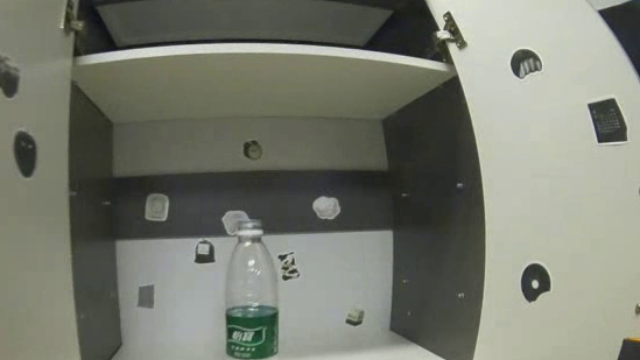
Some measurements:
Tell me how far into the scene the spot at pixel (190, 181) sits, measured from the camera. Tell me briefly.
That's 23.1 inches.
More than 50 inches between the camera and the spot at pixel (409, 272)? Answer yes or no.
no
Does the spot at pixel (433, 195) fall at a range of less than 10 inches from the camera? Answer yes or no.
no
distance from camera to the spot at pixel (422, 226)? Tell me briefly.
22.9 inches from the camera.
